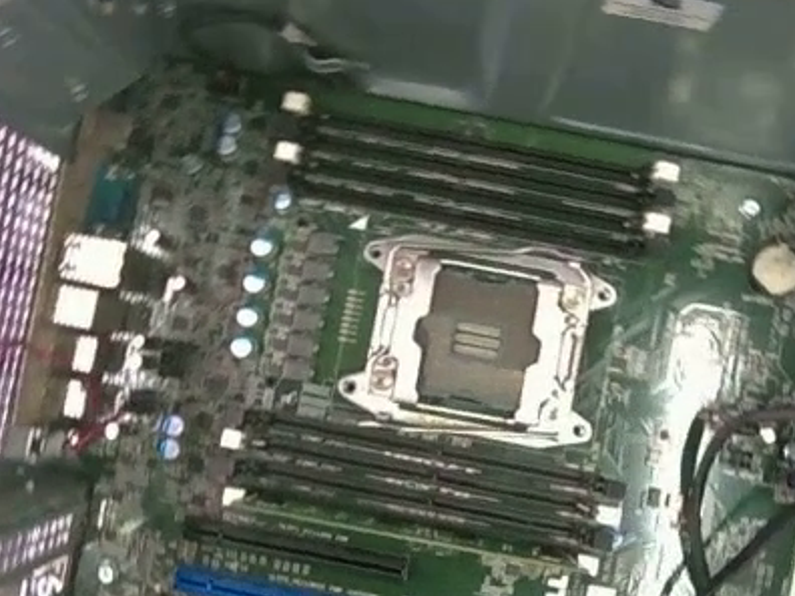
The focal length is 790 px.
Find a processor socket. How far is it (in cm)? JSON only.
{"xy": [480, 328], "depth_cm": 32.0}
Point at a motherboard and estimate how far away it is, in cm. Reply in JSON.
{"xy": [418, 344], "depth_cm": 31.8}
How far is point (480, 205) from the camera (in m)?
0.323
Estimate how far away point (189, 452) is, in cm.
32.1
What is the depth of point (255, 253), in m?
0.319
